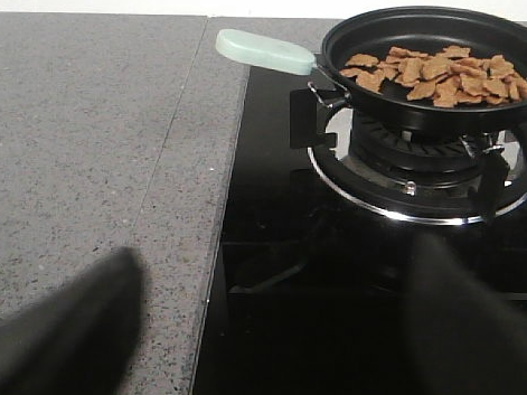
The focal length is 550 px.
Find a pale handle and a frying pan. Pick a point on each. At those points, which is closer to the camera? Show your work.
Pale handle: at (246, 47), depth ~ 32.9 cm
Frying pan: at (427, 29), depth ~ 45.7 cm
Depths: 32.9 < 45.7
Closer: pale handle
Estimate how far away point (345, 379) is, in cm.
28.5
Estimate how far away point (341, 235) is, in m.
0.37
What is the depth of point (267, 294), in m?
0.33
